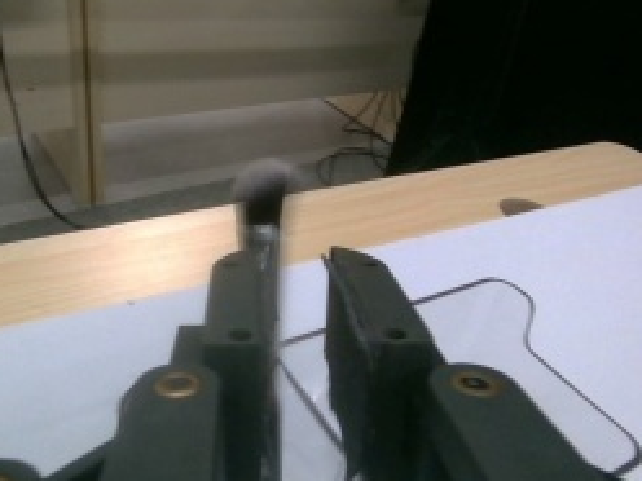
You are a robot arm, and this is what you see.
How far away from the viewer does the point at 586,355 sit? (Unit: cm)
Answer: About 32.7 cm.
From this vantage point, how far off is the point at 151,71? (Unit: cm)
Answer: About 135.6 cm.
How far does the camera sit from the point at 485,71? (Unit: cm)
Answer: About 144.3 cm.
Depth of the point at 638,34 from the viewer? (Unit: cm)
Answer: About 115.7 cm.
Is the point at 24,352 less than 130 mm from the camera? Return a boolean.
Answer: False
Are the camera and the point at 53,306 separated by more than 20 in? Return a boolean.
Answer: False
